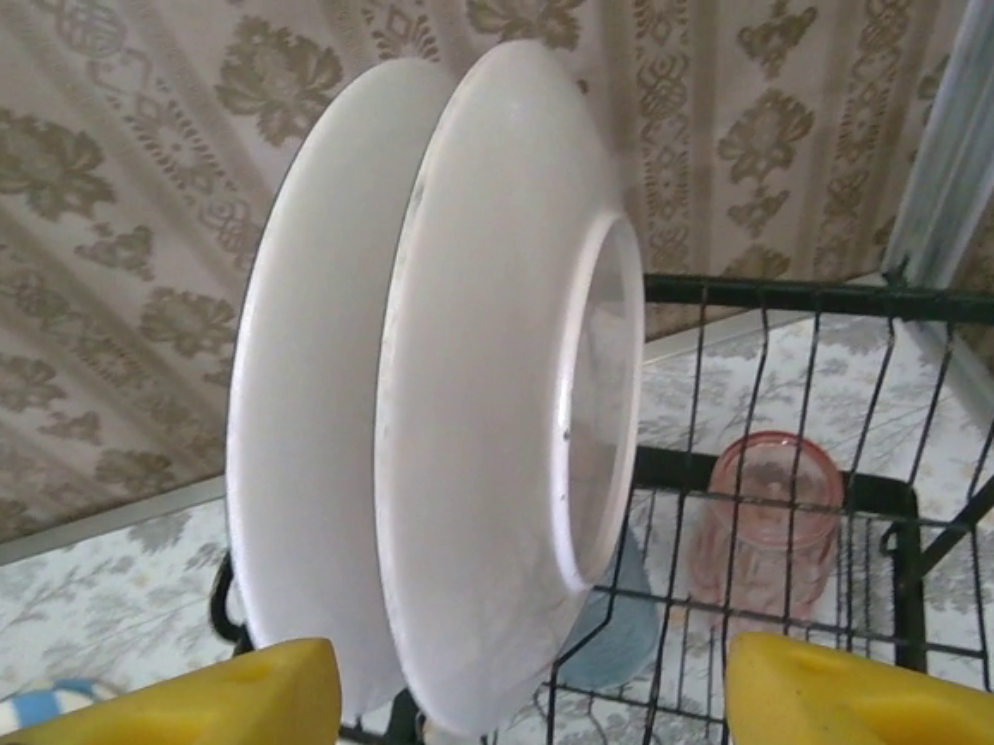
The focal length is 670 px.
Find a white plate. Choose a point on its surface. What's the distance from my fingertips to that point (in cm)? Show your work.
Where the fingertips would meet: at (532, 666), depth: about 9.3 cm
White plate: at (505, 364), depth: about 13.5 cm
Forward = object depth - fingertip depth = 13.5 - 9.3 = 4.2 cm
Right of the fingertips: about -0.5 cm
Down from the fingertips: about -4.5 cm
Straight-line distance = sqrt(forward^2 + right^2 + down^2) = sqrt(4.2^2 + (-0.5)^2 + (-4.5)^2) = 6.2 cm
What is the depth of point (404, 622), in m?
0.128
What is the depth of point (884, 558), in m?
0.448
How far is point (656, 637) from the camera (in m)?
0.397
